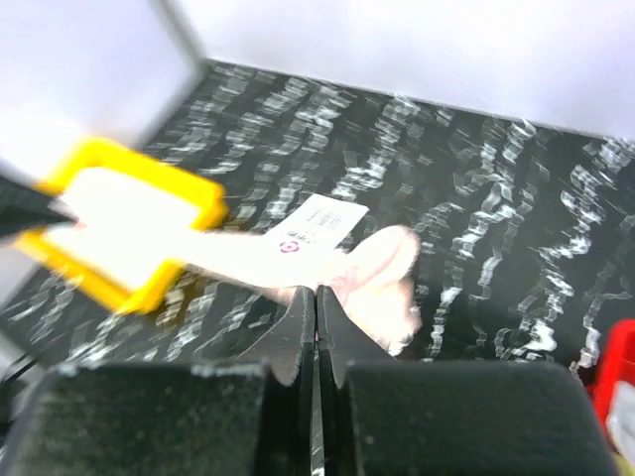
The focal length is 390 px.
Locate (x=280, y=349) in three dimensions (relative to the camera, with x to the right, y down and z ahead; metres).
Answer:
(-0.009, 0.023, 0.085)

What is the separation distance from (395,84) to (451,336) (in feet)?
1.572

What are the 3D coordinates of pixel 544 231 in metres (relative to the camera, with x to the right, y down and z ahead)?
(0.324, -0.016, 0.560)

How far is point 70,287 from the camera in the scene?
2.320 feet

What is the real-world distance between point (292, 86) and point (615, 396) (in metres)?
0.753

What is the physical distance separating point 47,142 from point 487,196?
81.3cm

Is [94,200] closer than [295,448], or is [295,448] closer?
[295,448]

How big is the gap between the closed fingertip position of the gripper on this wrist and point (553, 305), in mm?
479

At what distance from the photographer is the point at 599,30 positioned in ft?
1.615

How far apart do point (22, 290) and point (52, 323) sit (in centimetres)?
12.1

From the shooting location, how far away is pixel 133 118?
0.875 metres

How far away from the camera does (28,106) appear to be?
2.291 feet

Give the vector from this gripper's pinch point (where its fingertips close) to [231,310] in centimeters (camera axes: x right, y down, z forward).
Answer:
(-14.0, 8.9, 46.3)

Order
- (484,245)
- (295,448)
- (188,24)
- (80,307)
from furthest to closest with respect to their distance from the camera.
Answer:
(188,24) → (80,307) → (484,245) → (295,448)

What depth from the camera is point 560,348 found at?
0.485 m

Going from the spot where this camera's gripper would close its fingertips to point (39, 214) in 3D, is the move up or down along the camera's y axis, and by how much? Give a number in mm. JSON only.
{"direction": "up", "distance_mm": 38}

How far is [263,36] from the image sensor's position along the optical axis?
2.629 ft

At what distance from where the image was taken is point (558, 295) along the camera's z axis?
51.5cm

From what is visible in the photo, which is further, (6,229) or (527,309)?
(527,309)

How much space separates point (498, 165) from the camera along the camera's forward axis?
629 millimetres

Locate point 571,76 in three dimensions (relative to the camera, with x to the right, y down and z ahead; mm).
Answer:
(363, -241, 559)

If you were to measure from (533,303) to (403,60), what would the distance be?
0.456 m

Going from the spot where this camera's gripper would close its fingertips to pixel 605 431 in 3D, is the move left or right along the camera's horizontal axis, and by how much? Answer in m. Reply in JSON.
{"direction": "right", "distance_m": 0.274}

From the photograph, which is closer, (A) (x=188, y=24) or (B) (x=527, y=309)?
(B) (x=527, y=309)

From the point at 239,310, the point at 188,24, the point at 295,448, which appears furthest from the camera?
the point at 188,24

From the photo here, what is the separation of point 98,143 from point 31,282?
0.988ft

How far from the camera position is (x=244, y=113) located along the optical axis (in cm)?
82.6
